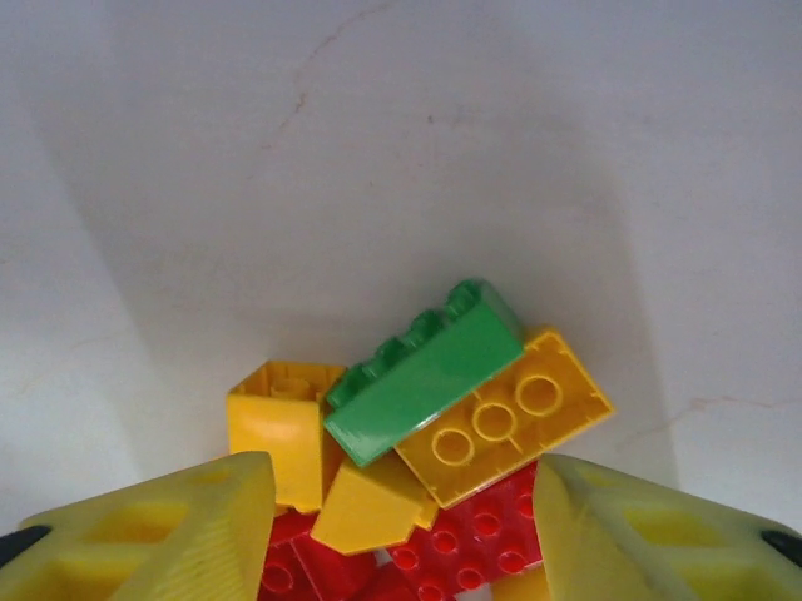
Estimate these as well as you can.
> If a scanner read the photo column by column starting from the right, which would it reach first: the red studded plastic lego brick at (480, 541) or the yellow brick at (277, 407)?
the red studded plastic lego brick
> A list of the two items meant to run from left to right was accidentally written right to left. Which item heads that mistaken list, the yellow brick at (277, 407) or the small green brick at (455, 344)?
the small green brick
